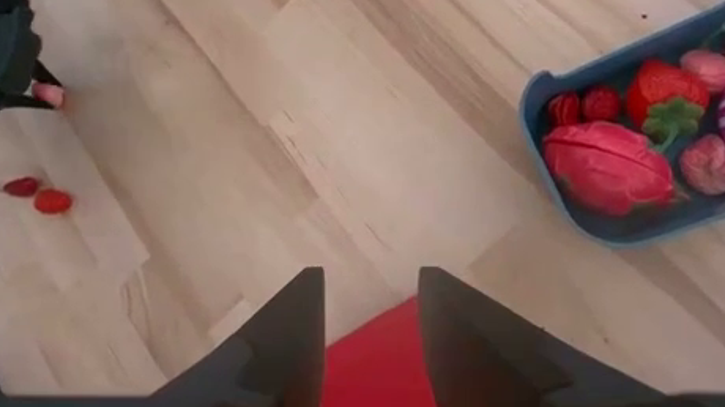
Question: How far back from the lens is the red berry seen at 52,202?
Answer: 441 mm

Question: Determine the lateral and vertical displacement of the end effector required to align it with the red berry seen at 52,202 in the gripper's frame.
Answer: 251 mm left, then 104 mm down

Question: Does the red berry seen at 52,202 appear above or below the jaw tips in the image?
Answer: above

